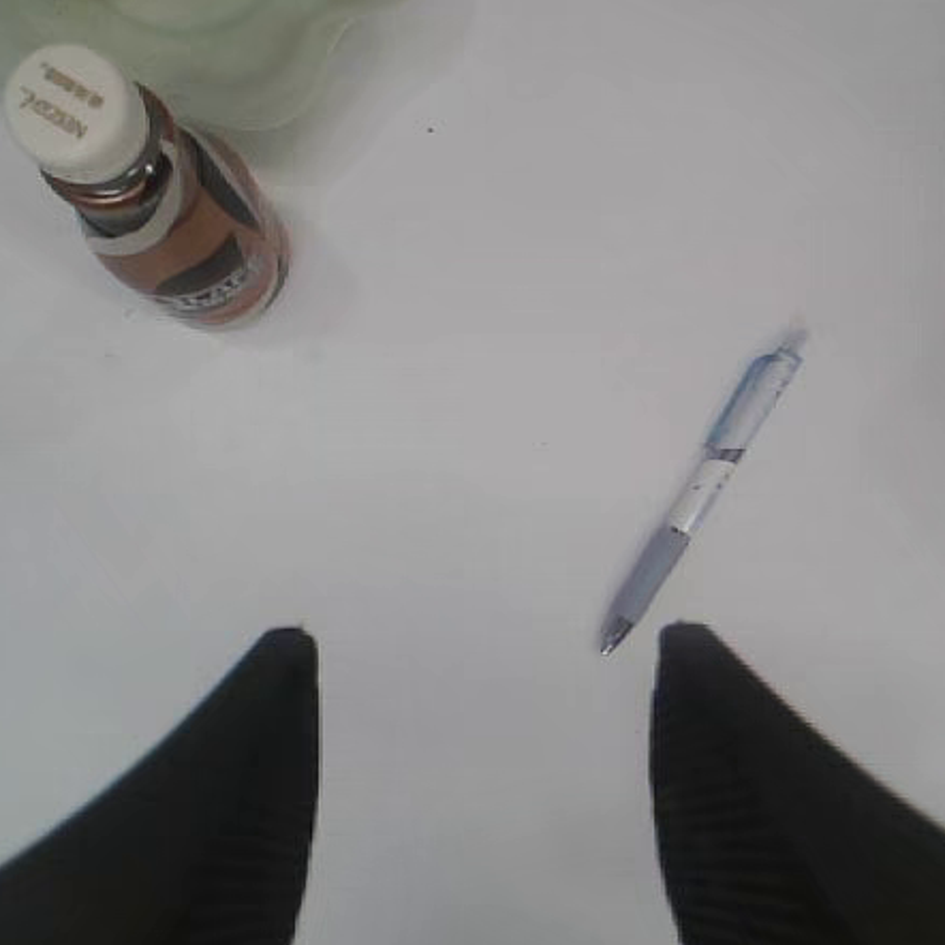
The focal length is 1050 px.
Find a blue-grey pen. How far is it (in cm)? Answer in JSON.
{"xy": [770, 373], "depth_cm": 41.2}
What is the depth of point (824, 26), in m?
0.432
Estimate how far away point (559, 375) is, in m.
0.421
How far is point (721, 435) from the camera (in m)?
0.412
